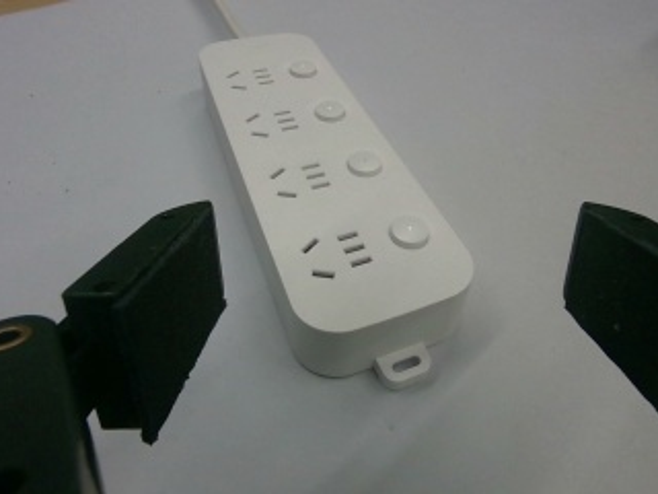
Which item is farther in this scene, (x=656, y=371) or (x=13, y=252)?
(x=13, y=252)

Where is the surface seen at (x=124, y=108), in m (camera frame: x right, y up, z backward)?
(-0.121, 0.083, -0.275)

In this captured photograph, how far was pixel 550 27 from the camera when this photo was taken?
37.1 centimetres

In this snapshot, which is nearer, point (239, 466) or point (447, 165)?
point (239, 466)

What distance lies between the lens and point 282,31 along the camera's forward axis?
1.167 feet

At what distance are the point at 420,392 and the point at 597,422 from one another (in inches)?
2.47

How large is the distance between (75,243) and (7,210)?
0.147 feet

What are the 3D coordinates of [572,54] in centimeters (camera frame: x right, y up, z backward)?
(19.3, 15.2, -33.7)

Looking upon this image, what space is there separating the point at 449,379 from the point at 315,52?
0.192m

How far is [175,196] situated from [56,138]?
3.44 inches

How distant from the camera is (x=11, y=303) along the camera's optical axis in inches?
7.26

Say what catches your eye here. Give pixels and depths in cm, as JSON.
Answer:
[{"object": "strip", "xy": [338, 206], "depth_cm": 17.5}]

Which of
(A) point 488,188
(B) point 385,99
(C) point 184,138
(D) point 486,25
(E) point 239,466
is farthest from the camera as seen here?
(D) point 486,25

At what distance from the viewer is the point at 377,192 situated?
180mm

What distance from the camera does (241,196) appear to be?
208mm

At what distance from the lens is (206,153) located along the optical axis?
0.248 metres

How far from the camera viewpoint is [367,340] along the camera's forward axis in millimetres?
149

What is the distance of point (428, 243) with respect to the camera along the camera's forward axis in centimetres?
16.3
